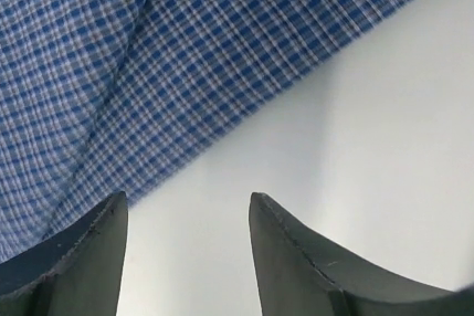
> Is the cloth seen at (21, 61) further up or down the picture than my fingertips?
Up
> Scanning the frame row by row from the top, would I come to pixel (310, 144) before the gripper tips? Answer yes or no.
Yes
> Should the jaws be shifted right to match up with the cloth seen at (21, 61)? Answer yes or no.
No
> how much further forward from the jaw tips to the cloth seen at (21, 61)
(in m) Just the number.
0.092
